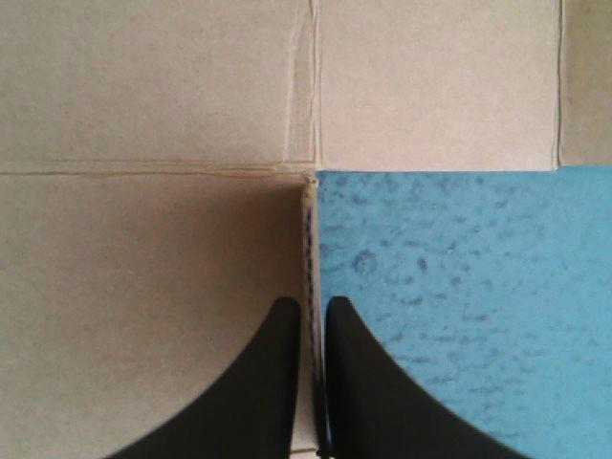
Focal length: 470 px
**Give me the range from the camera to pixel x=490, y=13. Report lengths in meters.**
0.187 m or so.

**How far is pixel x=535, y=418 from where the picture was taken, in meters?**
About 0.205 m.

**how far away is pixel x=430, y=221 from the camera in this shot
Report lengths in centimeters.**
About 18.6 cm.

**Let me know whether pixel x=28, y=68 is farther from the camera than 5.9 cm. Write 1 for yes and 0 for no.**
1

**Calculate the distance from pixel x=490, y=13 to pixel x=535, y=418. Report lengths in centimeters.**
Looks like 17.0 cm.

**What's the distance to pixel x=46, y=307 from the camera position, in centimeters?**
It's about 14.9 cm away.

